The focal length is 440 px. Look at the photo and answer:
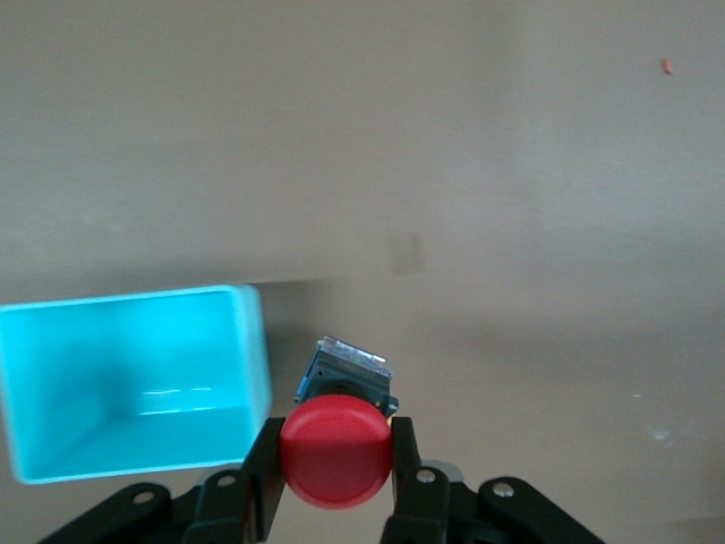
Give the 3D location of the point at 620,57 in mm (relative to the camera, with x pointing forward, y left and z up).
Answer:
(311, -182, 157)

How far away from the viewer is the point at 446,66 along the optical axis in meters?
0.309

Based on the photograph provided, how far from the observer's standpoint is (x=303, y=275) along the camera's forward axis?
0.327m

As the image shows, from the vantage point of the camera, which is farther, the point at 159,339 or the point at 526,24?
the point at 159,339

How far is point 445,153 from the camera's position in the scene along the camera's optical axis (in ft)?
1.041

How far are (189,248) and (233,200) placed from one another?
4.9cm

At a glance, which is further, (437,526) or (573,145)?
(573,145)

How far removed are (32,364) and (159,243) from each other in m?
0.109

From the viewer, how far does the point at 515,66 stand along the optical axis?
310mm

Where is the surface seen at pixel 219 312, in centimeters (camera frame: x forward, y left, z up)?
(33.4, 11.2, -2.7)

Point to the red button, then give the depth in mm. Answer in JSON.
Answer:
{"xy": [335, 450], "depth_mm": 149}

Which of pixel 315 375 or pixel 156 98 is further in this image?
pixel 156 98

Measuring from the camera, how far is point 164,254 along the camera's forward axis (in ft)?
1.058

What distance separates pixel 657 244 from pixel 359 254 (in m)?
0.225

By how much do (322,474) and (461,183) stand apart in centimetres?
23.4

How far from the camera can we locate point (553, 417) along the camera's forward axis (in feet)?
1.131

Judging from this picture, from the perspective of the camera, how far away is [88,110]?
0.309 metres

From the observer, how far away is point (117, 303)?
1.084 ft
